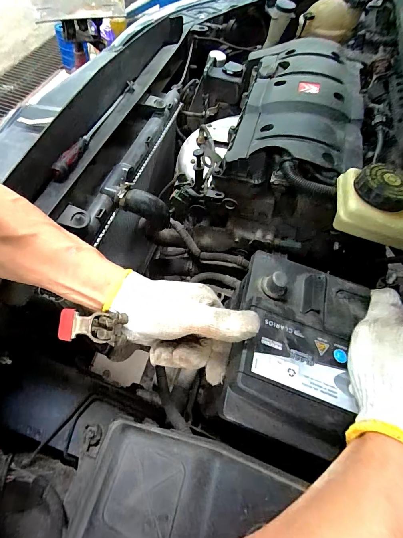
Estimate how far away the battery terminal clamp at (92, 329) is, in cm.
28.7
